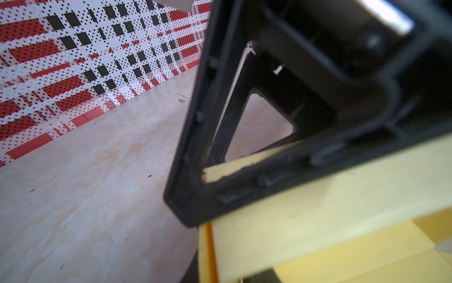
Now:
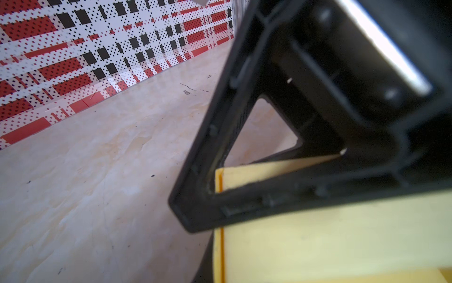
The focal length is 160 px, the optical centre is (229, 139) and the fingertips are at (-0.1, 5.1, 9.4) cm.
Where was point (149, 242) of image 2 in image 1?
[146, 234]
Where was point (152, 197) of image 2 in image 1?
[149, 194]
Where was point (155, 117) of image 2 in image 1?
[152, 124]
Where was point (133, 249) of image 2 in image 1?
[131, 241]
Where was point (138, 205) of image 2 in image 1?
[136, 202]
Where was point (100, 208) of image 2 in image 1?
[100, 208]
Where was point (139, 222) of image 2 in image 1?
[136, 218]
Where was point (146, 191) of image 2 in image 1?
[143, 190]
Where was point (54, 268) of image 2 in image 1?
[56, 264]
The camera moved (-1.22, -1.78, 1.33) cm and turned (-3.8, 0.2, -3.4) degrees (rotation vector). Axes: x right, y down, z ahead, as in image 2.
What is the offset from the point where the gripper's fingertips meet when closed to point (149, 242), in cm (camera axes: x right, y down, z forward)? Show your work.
In image 1: (146, 234)
Lens distortion: small
Without the rotation = (146, 234) rotated by (3.8, -0.2, 3.4) degrees = (143, 215)
Shift in y = 215 - 242 = -27 px
Pixels from centre = 215 - 139 = 76 px
Depth = (focal length * move down - pixels from centre * move ahead) / shift = (160 * (-1.78) - 76 * 1.33) / (-27) = (-284.8 - 101.08) / (-27) = -385.88 / (-27) = 14.3 cm
Right of the camera: about -7.2 cm
Down from the camera: about 8.6 cm
Offset = (right, down, depth) - fingertips = (-7.2, 8.6, 14.3) - (-0.1, 5.1, 9.4) = (-7.1, 3.5, 4.9) cm
If I closed now, would that point be between the fingertips? no
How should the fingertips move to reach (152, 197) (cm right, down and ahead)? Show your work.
In image 1: (149, 194)
Lens distortion: small
Without the rotation = (149, 194) rotated by (3.8, -0.2, 3.4) degrees = (147, 178)
Shift in y = 178 - 197 = -19 px
Pixels from centre = 178 - 139 = 39 px
Depth = (focal length * move down - pixels from centre * move ahead) / shift = (160 * (-1.78) - 39 * 1.33) / (-19) = (-284.8 - 51.87) / (-19) = -336.67 / (-19) = 17.7 cm
Right of the camera: about -8.5 cm
Down from the camera: about 5.9 cm
Offset = (right, down, depth) - fingertips = (-8.5, 5.9, 17.7) - (-0.1, 5.1, 9.4) = (-8.4, 0.8, 8.3) cm
If I closed now, would that point be between the fingertips? no
